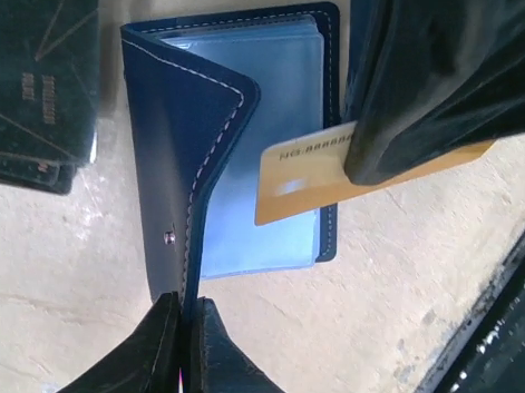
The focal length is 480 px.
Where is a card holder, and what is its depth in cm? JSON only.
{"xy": [231, 74], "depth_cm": 10.7}
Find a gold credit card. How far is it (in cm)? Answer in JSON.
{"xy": [305, 183], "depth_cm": 13.8}
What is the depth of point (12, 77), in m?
0.145
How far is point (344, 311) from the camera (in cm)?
22.9
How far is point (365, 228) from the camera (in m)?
0.210
